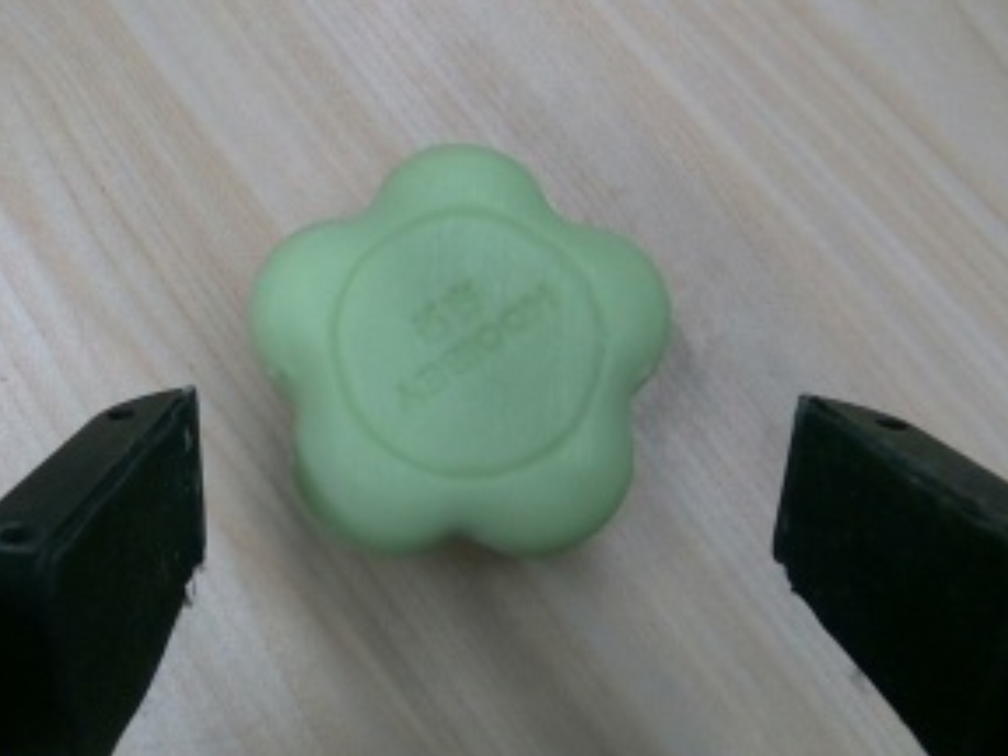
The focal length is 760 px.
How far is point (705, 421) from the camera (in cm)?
14.5
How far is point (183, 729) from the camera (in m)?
0.134
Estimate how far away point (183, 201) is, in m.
0.148
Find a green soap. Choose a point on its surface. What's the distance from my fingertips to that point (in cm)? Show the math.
Where the fingertips would meet: at (475, 418), depth ≈ 11.2 cm
Green soap: at (460, 316), depth ≈ 10.8 cm
Forward = object depth − fingertip depth = 10.8 − 11.2 = -0.4 cm
Right of the fingertips ≈ -0.2 cm
Down from the fingertips ≈ -1.5 cm
Straight-line distance = √(forward² + right² + down²) = √((-0.4)² + (-0.2)² + (-1.5)²) = 1.6 cm
